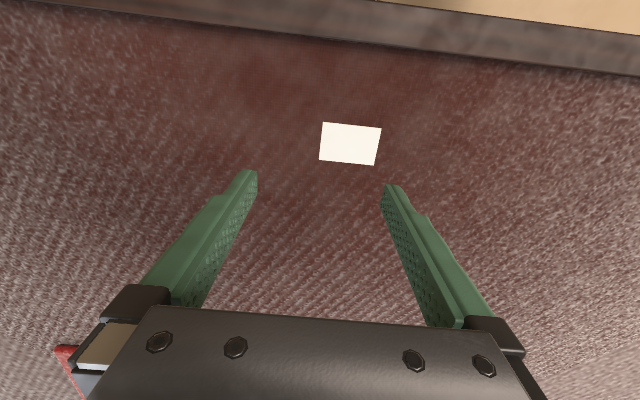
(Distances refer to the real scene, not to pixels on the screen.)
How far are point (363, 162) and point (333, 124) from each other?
52 millimetres

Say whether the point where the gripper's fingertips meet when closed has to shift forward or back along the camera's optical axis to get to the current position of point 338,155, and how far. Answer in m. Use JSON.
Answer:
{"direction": "forward", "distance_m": 0.108}

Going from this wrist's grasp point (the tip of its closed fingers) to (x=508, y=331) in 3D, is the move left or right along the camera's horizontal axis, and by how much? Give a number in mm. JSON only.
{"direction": "right", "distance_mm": 53}

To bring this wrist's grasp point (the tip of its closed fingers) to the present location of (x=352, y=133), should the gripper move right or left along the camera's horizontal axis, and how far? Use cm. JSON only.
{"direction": "right", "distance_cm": 3.3}

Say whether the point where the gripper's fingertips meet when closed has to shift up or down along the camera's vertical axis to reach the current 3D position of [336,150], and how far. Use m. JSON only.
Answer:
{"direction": "up", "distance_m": 0.045}

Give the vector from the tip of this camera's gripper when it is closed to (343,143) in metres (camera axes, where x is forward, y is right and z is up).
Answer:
(0.102, 0.024, 0.052)

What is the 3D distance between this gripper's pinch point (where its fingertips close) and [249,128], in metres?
0.137

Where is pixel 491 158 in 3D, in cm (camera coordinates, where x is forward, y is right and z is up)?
(27.8, 18.4, 4.4)

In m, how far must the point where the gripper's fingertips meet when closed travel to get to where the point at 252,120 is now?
0.136

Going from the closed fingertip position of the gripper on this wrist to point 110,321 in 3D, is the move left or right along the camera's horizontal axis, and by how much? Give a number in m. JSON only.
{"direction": "left", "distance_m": 0.051}

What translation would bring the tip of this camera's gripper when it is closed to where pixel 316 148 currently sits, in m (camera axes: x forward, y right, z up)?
(0.106, -0.004, 0.047)

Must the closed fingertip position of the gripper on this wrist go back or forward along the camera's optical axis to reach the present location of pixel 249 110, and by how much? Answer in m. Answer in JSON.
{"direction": "forward", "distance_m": 0.088}

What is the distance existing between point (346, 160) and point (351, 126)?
3.6 cm

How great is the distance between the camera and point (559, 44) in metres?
0.218

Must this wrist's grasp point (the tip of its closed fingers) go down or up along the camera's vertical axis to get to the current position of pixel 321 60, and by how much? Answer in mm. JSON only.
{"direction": "up", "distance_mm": 119}

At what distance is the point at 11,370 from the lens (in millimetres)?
468

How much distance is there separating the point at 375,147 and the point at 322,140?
0.056 metres

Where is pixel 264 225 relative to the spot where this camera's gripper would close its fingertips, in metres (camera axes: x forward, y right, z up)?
(0.151, -0.069, -0.039)

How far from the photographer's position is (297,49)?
0.231 metres

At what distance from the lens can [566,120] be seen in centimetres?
25.9
